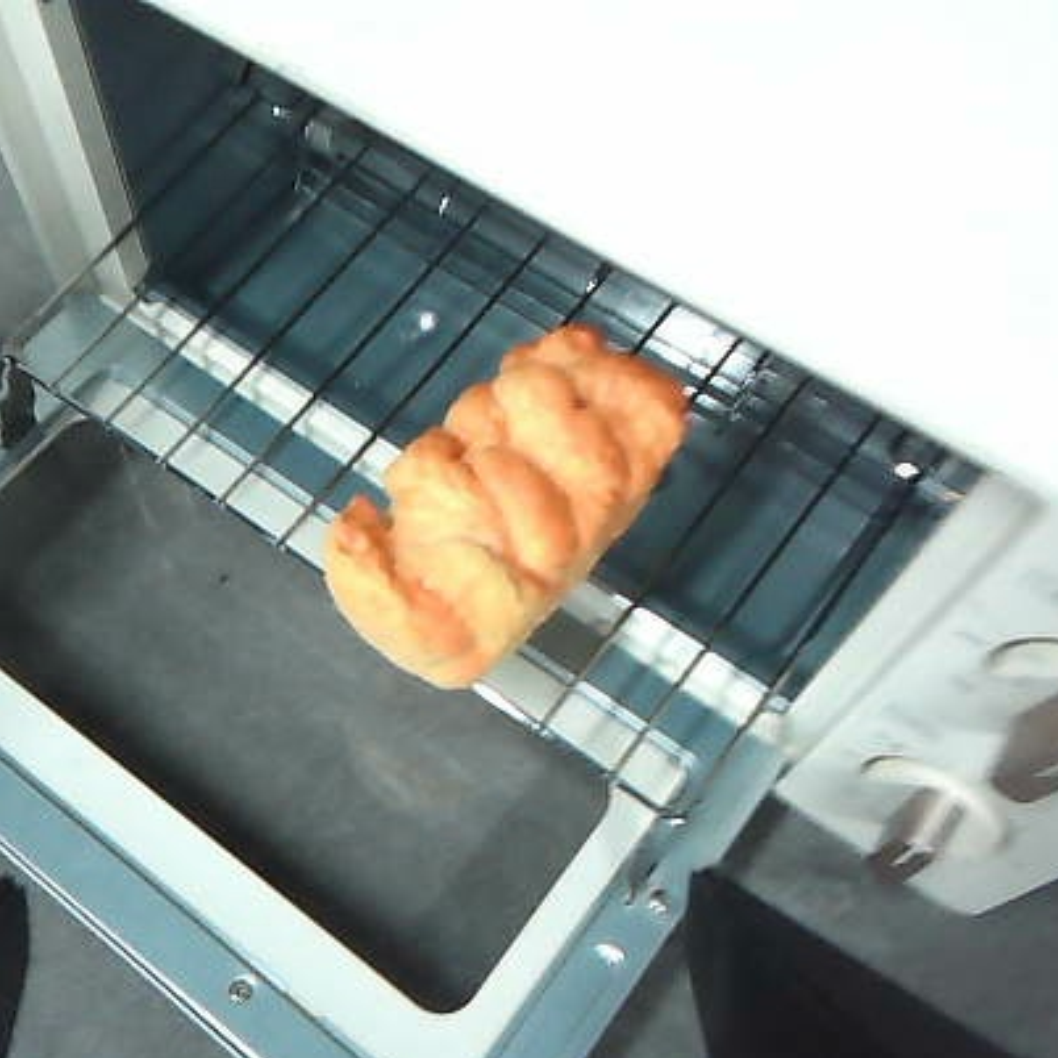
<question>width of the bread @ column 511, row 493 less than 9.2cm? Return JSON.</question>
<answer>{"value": true}</answer>
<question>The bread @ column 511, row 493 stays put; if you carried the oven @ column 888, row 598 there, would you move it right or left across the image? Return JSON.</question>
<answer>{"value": "left"}</answer>
